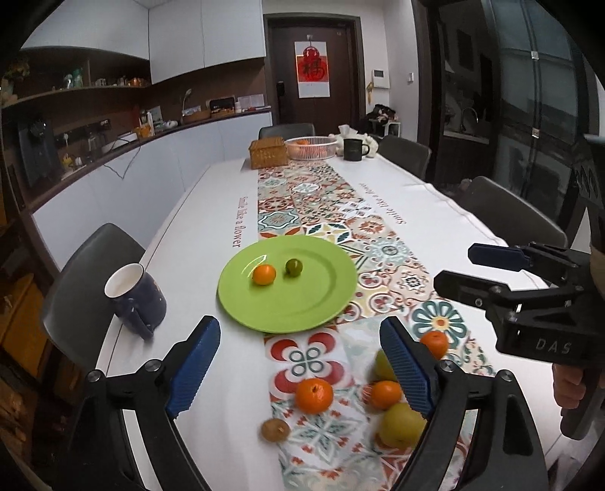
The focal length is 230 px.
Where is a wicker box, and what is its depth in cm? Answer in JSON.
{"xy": [267, 152], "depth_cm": 89.0}
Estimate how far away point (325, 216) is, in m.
0.54
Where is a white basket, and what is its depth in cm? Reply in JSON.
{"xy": [316, 147], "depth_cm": 92.5}
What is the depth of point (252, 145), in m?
0.93
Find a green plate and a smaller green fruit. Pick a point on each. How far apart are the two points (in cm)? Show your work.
Green plate: pixel (297, 304), depth ≈ 33.2 cm
Smaller green fruit: pixel (293, 266), depth ≈ 36.9 cm
Offset across the image ≈ 5.3 cm
Depth offset = 36.9 - 33.2 = 3.7 cm
Straight-line distance = √(offset across the image² + depth offset²) = √(5.3² + 3.7²) = 6.5 cm
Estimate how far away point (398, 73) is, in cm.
156.3
